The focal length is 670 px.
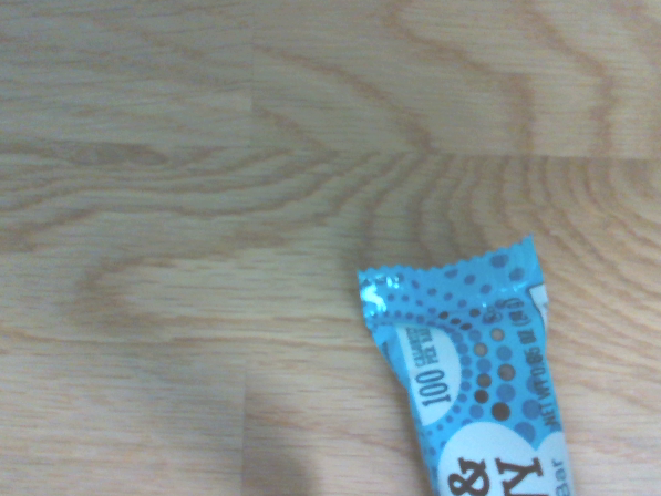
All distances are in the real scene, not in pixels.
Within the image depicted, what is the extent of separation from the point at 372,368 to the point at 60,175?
0.114 metres

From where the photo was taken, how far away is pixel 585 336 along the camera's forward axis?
0.704ft

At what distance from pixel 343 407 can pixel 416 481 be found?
3.2cm

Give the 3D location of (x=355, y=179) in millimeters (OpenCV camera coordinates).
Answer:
(8, -22, 213)

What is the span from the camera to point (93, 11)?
0.690 ft

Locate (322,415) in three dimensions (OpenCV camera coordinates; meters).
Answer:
(-0.002, 0.053, 0.211)

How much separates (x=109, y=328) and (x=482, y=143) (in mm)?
130

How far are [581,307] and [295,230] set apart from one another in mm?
94

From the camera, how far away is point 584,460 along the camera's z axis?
21.4cm

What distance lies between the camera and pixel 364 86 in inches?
8.40

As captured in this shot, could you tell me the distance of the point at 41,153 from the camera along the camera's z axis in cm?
20.7

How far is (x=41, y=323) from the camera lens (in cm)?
20.7

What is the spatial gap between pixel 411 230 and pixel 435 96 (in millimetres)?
43

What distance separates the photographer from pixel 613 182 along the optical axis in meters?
0.216

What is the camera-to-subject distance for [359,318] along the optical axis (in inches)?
8.39

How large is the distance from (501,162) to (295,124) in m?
0.066

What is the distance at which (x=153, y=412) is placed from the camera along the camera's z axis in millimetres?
208

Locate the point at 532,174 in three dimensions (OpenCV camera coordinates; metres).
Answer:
(0.064, -0.023, 0.214)
